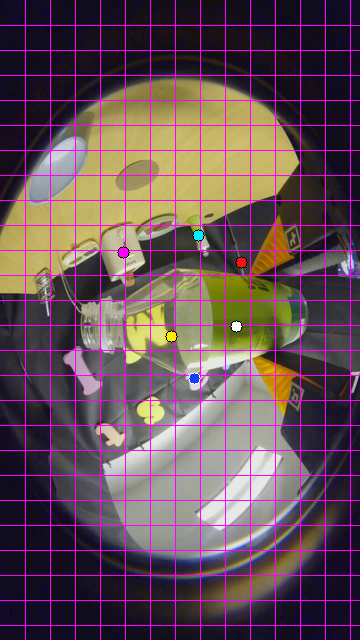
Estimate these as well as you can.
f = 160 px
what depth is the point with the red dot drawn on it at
109.4 cm
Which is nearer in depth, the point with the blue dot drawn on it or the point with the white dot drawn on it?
the point with the white dot drawn on it
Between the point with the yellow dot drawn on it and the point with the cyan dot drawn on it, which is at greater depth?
the point with the cyan dot drawn on it
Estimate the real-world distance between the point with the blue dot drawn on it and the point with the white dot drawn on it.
121.3 cm
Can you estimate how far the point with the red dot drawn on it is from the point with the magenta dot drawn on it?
96.5 cm
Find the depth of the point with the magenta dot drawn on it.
50.7 cm
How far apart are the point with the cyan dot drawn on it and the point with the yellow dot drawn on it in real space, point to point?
79.3 cm
